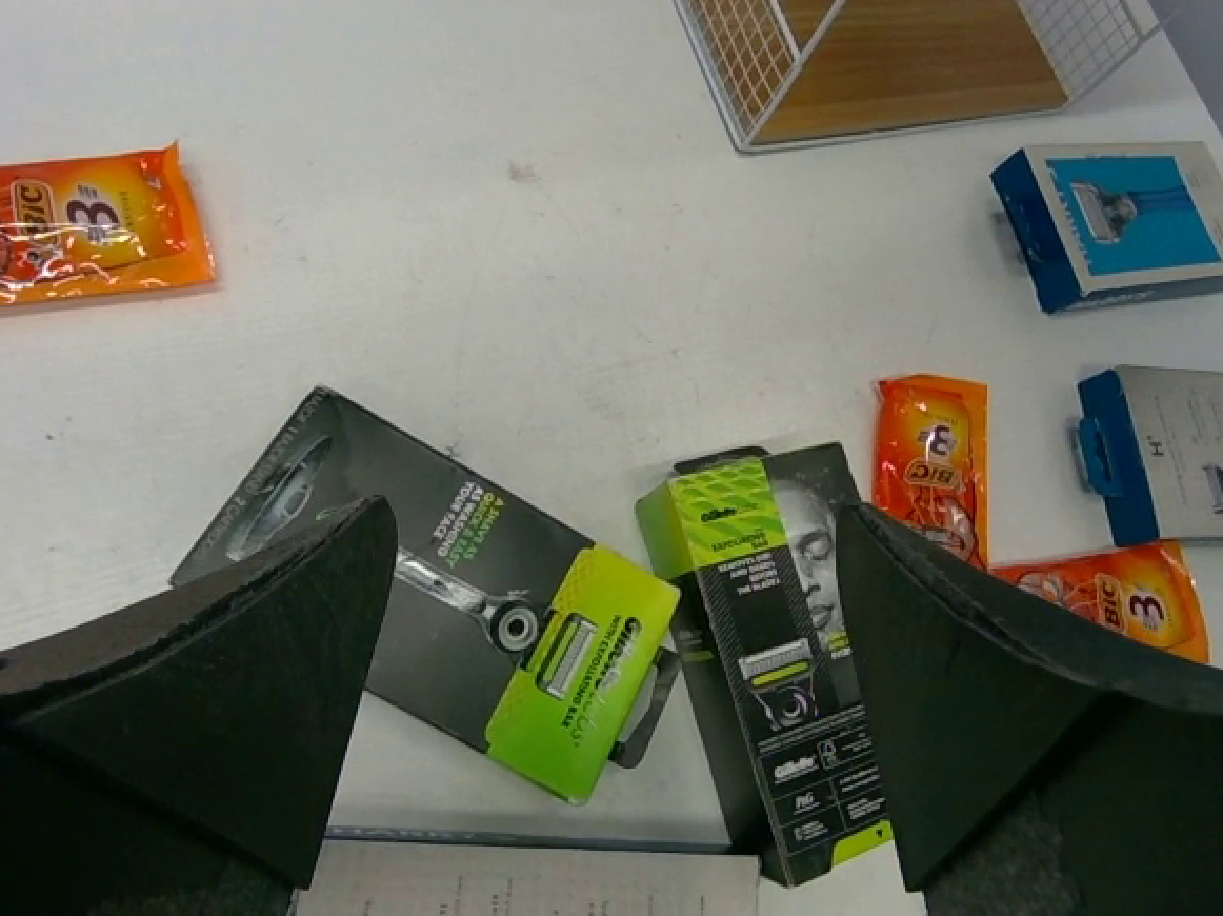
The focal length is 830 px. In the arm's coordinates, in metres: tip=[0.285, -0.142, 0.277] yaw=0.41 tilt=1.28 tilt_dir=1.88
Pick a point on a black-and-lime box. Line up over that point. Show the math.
Black-and-lime box: pixel (520, 632)
Going straight down, the gripper lands at: (476, 641)
Error right in the picture ≈ 0.017 m
Error up in the picture ≈ 0.005 m
Picture right, in the arm's axes = (cos(yaw), sin(yaw)) = (cos(0.41), sin(0.41)) = (0.917, 0.399)
Picture up, in the arm's axes = (-sin(yaw), cos(yaw)) = (-0.399, 0.917)
Move = error right · picture right + error up · picture up = 0.017 · (0.917, 0.399) + 0.005 · (-0.399, 0.917) = (0.014, 0.011) m
Goal = tip + move = (0.285, -0.142) + (0.014, 0.011) = (0.299, -0.131) m
Length of the move = √(0.014² + 0.011²) = 0.018 m
Lined up to begin with (within 0.02 m)? 0.018 < 0.02, so yes
